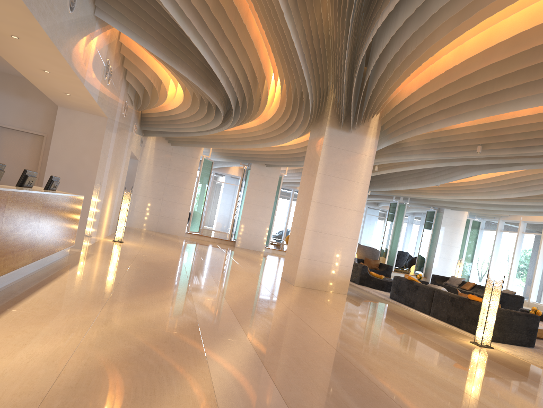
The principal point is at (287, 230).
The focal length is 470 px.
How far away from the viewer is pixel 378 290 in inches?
510

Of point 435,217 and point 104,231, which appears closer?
point 104,231

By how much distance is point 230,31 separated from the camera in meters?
6.92

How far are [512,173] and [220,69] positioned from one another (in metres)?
9.22

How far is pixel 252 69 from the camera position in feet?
29.0

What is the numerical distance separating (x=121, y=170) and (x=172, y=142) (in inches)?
235

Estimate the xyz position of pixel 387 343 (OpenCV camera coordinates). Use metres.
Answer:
(1.29, 1.45, 6.06)

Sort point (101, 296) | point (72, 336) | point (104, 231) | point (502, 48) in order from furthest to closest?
point (104, 231)
point (502, 48)
point (101, 296)
point (72, 336)

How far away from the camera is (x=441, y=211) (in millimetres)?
21964

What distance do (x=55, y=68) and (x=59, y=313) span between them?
333 centimetres

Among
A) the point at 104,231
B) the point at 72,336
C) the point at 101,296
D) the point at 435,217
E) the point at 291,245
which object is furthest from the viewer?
the point at 435,217

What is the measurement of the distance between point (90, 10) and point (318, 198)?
565 centimetres

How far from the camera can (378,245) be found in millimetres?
29399

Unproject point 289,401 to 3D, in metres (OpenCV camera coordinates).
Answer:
(0.01, 1.21, 3.35)

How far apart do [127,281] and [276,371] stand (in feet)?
11.6

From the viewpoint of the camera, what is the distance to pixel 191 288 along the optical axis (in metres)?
7.23

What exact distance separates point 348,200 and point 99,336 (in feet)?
23.7

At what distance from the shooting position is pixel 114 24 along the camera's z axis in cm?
667

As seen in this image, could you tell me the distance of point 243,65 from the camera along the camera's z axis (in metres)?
8.03

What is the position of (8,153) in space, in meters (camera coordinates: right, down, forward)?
(-5.36, -1.48, 9.01)

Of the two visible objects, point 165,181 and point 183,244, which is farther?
point 165,181

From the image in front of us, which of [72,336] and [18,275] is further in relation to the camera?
[18,275]

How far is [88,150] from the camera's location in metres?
9.07
